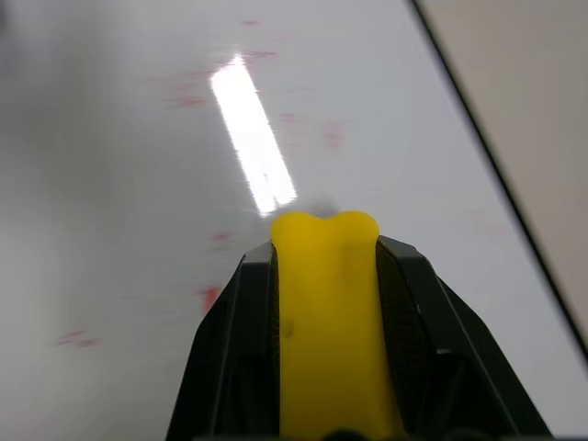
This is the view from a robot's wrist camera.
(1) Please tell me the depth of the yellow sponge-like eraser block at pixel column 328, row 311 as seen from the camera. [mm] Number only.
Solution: 85
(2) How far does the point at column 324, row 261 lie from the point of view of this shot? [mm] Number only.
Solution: 90
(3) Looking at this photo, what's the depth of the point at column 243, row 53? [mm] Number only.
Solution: 132
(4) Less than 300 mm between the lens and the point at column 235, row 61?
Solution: yes
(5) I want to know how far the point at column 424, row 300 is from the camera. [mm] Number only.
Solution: 68
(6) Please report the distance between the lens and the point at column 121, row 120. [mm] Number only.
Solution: 121
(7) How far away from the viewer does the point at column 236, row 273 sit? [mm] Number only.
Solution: 79
